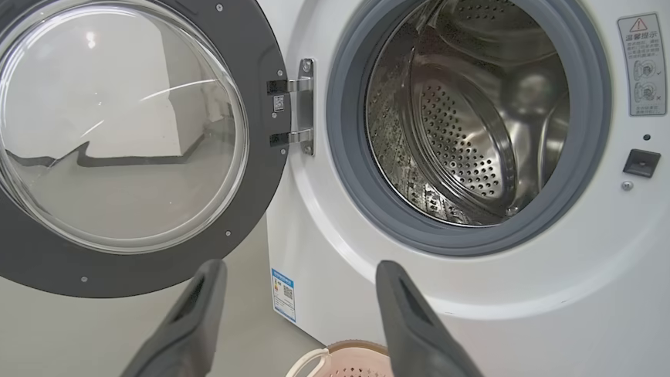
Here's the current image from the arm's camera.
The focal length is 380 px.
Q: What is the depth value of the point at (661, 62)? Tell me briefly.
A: The z-distance from the camera to the point at (661, 62) is 32.8 centimetres.
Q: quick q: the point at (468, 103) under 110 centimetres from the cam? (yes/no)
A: yes
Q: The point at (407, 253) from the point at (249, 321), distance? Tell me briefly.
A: Measured in 3D, the distance from the point at (407, 253) to the point at (249, 321) is 41.8 centimetres.
